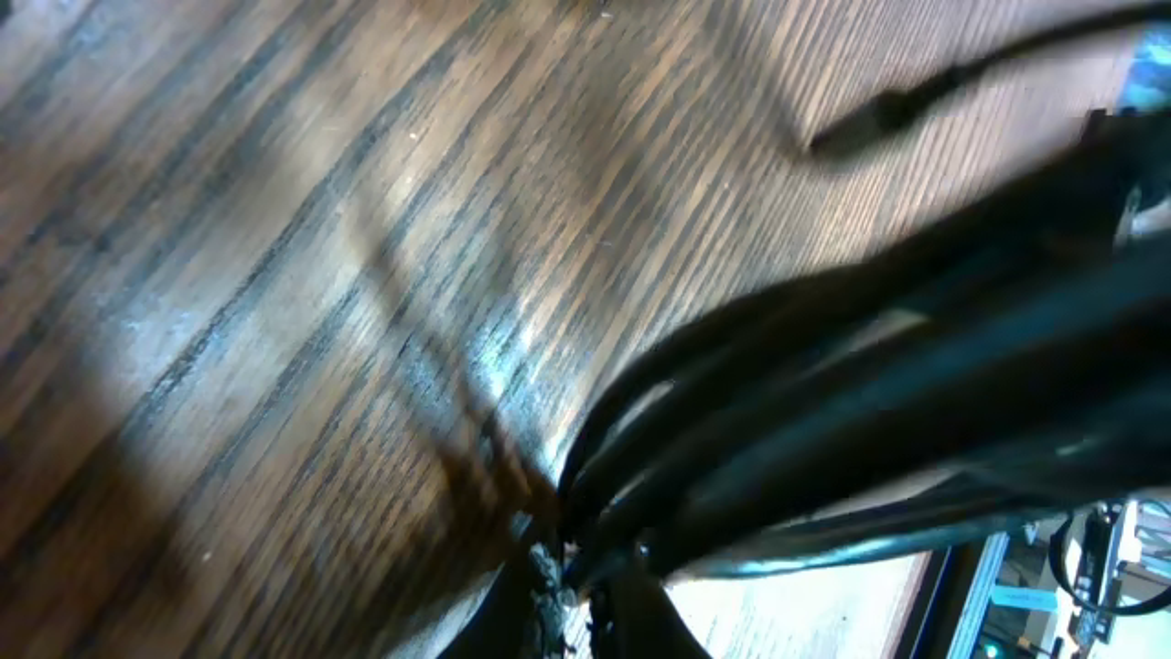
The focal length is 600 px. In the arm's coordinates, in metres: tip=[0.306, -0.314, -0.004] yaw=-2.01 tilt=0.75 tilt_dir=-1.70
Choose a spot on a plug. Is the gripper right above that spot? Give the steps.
Plug: at (857, 125)
Going straight down, the gripper lands at: (548, 519)
Gap right in the image ≈ 0.099 m
Gap up in the image ≈ 0.071 m
Image right, in the arm's axes = (cos(yaw), sin(yaw)) = (cos(-2.01), sin(-2.01)) = (-0.425, -0.905)
Image up, in the arm's axes = (-sin(yaw), cos(yaw)) = (0.905, -0.425)
Move = gap right · image right + gap up · image up = 0.099 · (-0.425, -0.905) + 0.071 · (0.905, -0.425) = (0.022, -0.120) m
Target = tip + move = (0.306, -0.314) + (0.022, -0.120) = (0.328, -0.434) m
Length of the move = √(0.022² + (-0.120)²) = 0.122 m
Lined up (within 0.02 m)? 0.122 ≥ 0.02, so no
